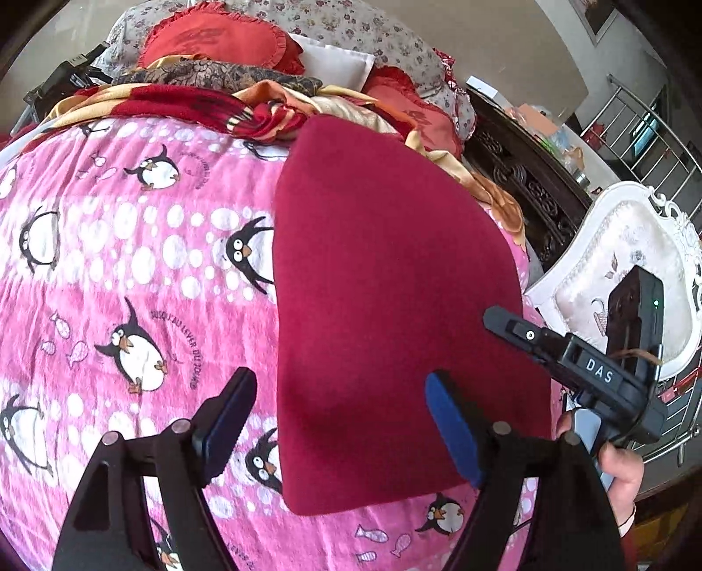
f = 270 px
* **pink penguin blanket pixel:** (x=109, y=263)
